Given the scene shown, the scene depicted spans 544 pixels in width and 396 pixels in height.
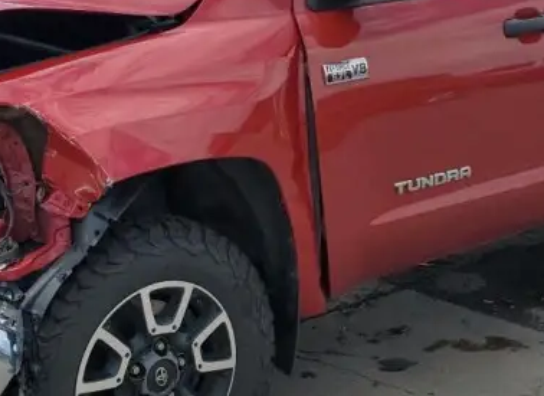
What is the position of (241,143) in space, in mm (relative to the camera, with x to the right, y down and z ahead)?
(-87, -154, 2929)

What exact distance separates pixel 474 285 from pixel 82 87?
278 centimetres

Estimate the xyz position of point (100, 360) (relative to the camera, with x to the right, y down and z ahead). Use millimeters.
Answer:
(-455, 429, 2791)

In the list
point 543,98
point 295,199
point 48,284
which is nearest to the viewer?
point 48,284

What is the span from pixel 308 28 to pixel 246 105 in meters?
0.36

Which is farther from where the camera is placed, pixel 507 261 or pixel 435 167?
pixel 507 261

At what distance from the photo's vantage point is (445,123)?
348cm

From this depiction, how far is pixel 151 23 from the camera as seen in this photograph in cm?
291

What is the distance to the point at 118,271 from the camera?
8.94 ft

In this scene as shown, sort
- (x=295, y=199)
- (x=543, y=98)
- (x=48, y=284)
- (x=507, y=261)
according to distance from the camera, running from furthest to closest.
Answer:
(x=507, y=261) → (x=543, y=98) → (x=295, y=199) → (x=48, y=284)

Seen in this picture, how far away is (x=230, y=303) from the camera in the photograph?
9.79 feet

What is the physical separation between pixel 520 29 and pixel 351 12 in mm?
773

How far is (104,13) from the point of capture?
2809mm

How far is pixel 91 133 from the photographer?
102 inches

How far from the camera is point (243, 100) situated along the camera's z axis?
2.94 metres

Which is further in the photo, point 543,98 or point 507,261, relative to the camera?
point 507,261

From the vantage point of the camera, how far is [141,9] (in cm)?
286

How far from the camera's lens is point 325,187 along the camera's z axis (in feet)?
10.4

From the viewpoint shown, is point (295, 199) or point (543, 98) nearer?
point (295, 199)

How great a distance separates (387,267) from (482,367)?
0.77 metres

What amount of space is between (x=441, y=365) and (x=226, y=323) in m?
1.34

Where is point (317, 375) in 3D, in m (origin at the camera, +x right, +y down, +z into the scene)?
(0.17, 0.66, 3.97)

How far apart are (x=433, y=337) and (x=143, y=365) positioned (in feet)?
5.86
